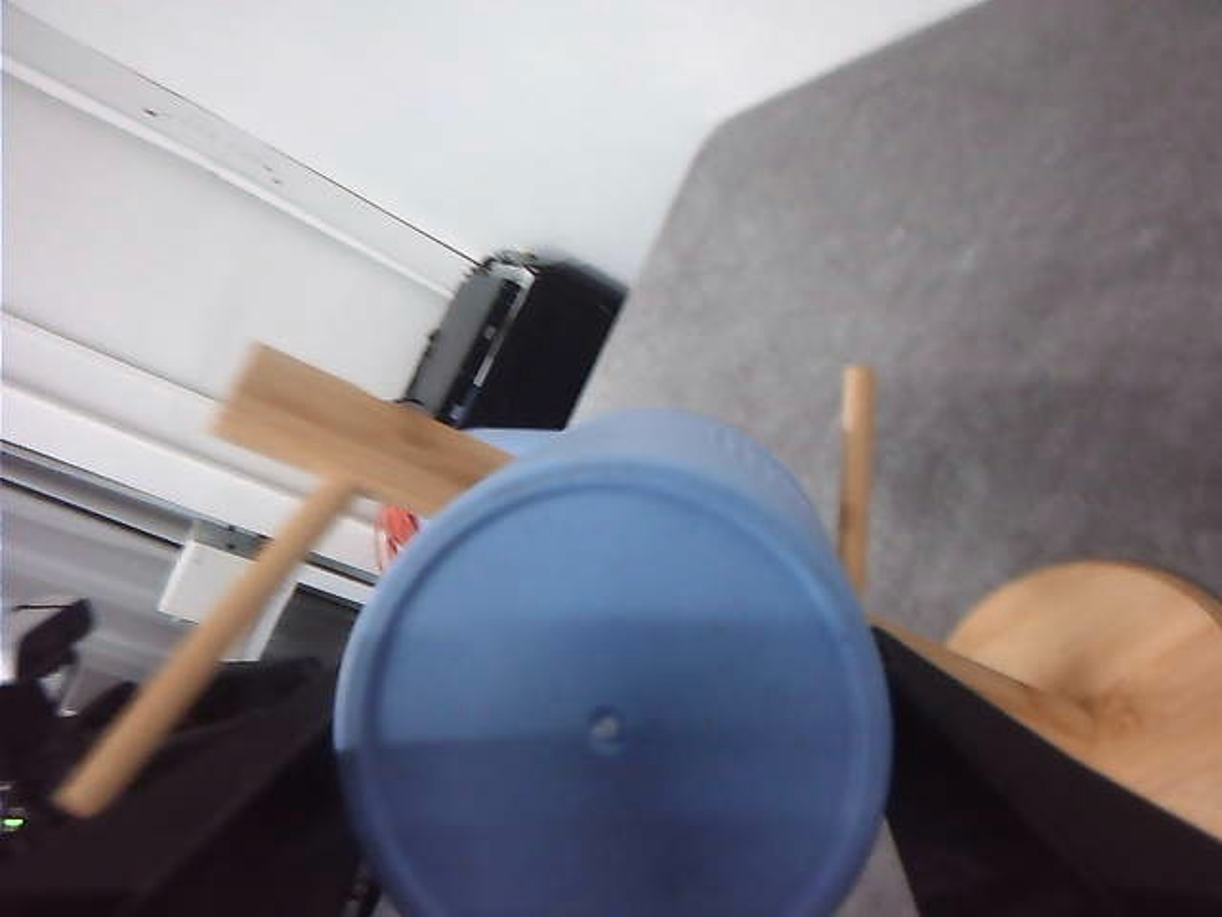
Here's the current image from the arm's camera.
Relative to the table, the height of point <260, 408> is 33 centimeters.
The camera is 34 centimeters above the table.
